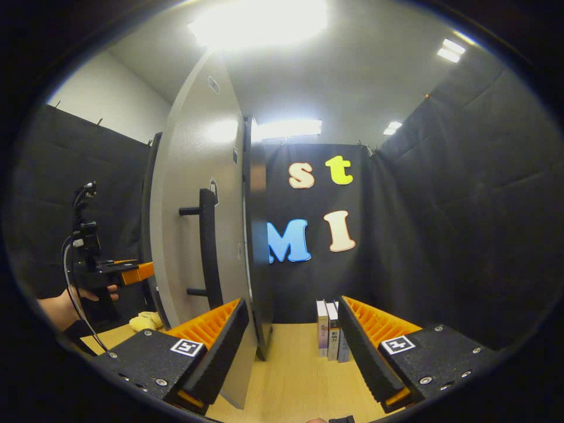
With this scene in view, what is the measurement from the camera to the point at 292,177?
46.68 inches

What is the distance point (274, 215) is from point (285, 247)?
0.228 metres

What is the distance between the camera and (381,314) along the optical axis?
3.75 inches

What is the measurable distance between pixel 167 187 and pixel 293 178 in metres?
1.072

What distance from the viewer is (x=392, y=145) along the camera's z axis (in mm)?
866

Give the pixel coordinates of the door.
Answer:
(190, 223)

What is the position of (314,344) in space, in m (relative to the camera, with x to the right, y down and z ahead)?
(0.118, 0.597, 0.567)

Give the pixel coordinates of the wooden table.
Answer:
(290,388)

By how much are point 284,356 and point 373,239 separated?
2.724 feet

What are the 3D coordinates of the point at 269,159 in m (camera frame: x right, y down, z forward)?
(-0.083, -0.394, 1.223)

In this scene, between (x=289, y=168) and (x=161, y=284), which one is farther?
(x=289, y=168)

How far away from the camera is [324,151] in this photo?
1.236 metres

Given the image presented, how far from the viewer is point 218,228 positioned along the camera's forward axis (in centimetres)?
29.2

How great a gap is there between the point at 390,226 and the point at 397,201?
0.155 metres

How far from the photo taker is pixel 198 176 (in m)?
0.219

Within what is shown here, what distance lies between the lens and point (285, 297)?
3.218ft

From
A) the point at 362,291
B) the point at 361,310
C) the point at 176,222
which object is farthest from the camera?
the point at 362,291

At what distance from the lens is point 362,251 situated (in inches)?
39.65

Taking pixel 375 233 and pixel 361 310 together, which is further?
pixel 375 233

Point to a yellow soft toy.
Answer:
[144,321]
